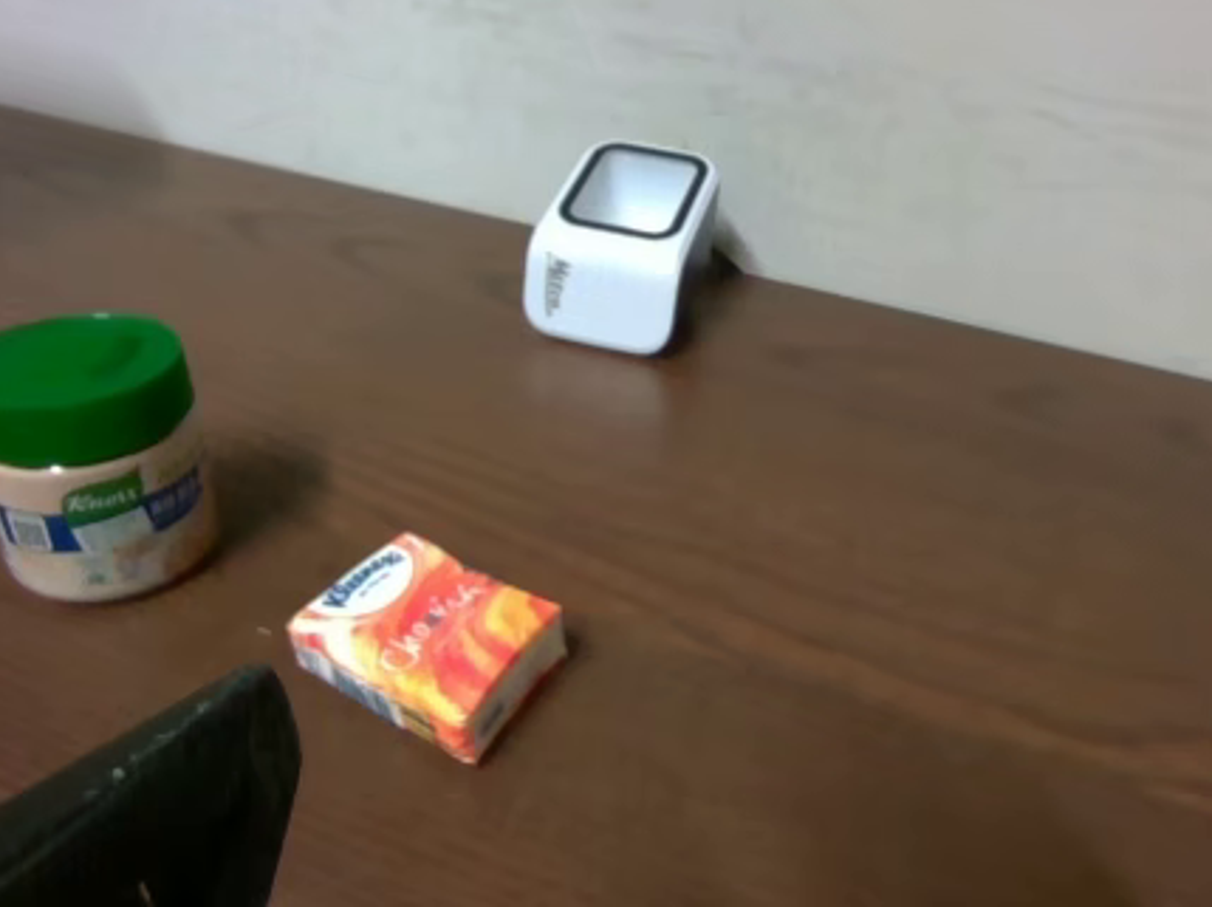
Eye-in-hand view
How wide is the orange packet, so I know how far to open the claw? 2.0 inches.
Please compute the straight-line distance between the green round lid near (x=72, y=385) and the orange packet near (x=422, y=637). 5.4 inches.
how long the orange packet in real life 2.9 inches.
